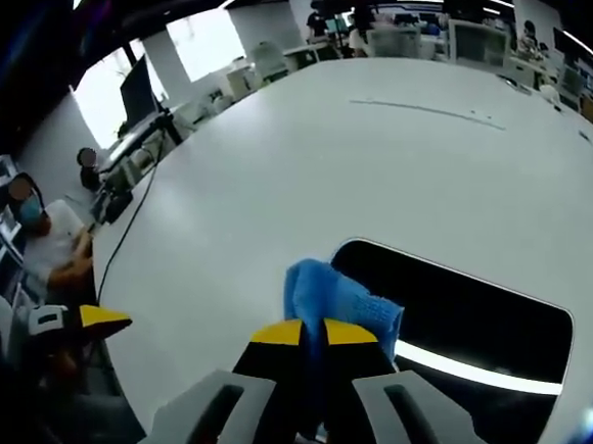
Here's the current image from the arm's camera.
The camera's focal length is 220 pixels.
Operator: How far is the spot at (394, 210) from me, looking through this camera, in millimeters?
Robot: The depth is 176 mm.
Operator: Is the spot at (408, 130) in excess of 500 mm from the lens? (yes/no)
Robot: no
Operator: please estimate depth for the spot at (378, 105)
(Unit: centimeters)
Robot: It's roughly 32.8 cm from the lens.
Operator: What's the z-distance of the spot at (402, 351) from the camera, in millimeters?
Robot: Its depth is about 101 mm.
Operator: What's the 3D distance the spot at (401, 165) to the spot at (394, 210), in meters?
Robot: roughly 0.068 m
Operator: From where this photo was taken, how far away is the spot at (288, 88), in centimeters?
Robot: It's about 58.3 cm away.
